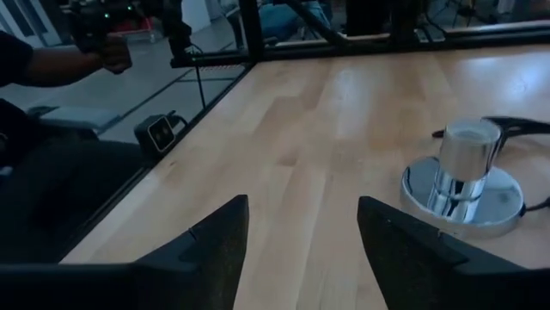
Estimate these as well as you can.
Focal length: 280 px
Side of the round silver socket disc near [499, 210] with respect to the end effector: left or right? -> Right
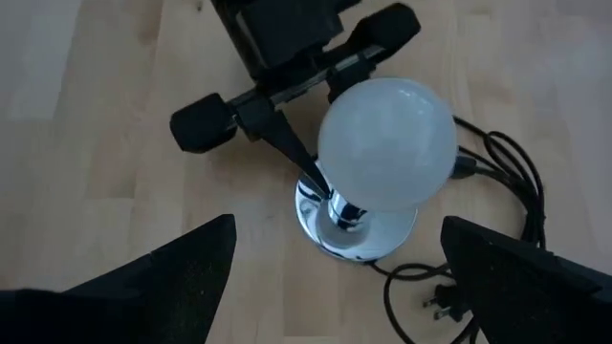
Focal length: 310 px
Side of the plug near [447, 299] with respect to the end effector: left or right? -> Right
